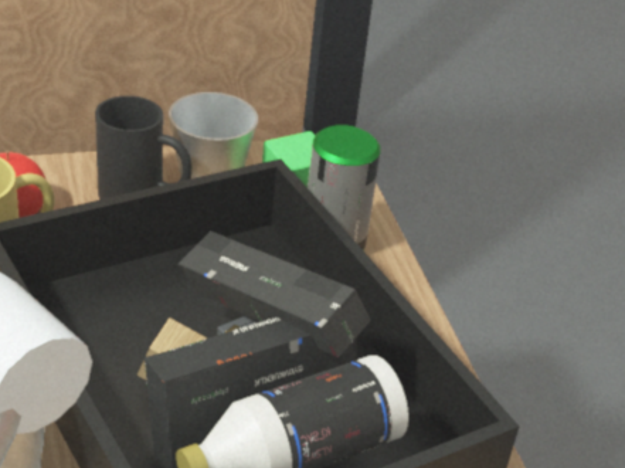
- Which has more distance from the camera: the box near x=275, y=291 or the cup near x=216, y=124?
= cup
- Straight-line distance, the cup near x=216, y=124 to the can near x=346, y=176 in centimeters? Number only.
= 21.9
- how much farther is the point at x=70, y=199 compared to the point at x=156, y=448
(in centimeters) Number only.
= 27.1
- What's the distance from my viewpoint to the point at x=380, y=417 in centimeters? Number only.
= 89.0
